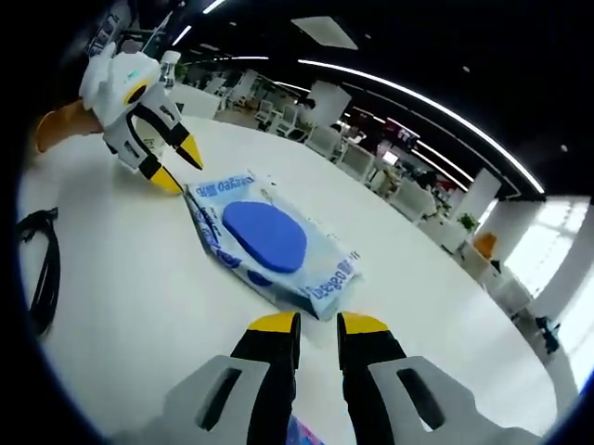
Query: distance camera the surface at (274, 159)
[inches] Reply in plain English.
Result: The depth is 20.7 inches.
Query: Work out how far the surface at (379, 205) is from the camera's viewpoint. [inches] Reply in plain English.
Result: About 27.4 inches.
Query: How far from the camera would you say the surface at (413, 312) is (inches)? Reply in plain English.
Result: The camera is 9.6 inches from the surface at (413, 312).
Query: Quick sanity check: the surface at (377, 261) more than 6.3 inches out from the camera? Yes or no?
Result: yes
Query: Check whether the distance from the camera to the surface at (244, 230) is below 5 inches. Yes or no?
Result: no
